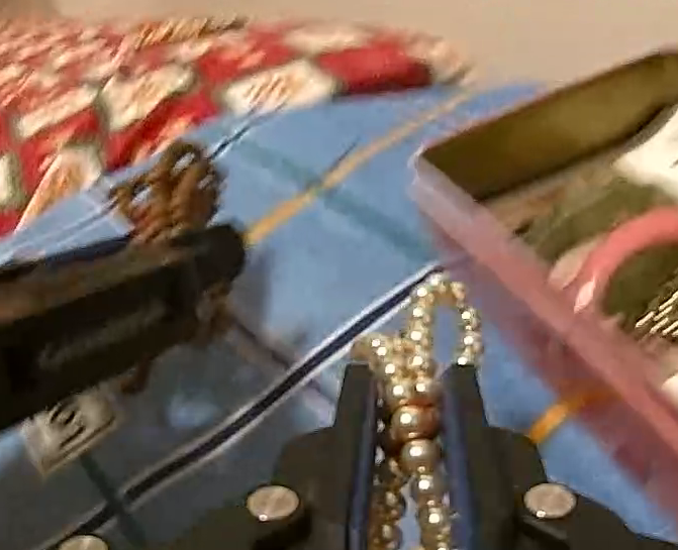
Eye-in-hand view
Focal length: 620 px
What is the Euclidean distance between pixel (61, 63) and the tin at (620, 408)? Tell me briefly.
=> Just about 30.3 inches.
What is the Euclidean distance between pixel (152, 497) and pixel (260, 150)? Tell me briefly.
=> Just about 7.6 inches.
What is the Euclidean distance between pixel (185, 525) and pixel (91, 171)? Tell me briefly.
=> Just about 11.3 inches.
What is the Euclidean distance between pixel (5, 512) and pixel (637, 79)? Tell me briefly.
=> Just about 11.9 inches.
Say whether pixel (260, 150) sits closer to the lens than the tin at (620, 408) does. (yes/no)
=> No.
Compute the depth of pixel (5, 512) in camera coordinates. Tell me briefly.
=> Pixel (5, 512) sits about 7.0 inches away.
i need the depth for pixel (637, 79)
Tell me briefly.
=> The camera is 9.5 inches from pixel (637, 79).
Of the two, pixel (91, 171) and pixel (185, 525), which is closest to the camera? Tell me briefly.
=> I'd say pixel (185, 525).
